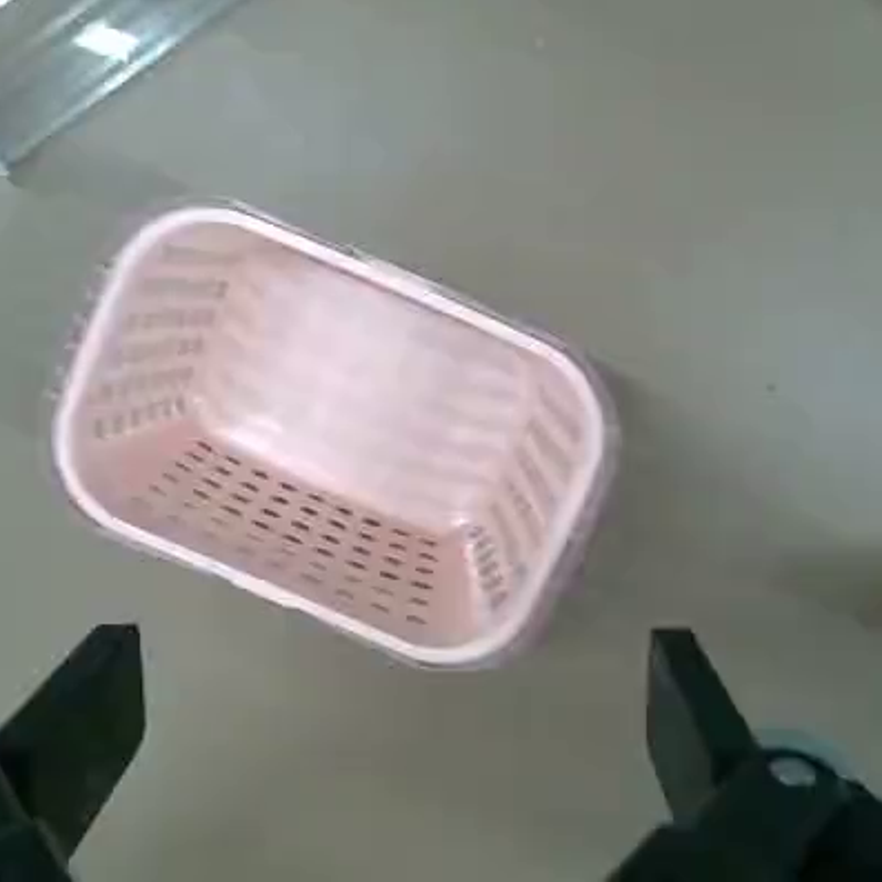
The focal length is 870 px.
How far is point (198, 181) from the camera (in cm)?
62.9
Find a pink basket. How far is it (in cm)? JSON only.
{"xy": [292, 421], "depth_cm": 64.3}
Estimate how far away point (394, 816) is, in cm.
68.4
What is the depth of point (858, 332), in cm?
63.3
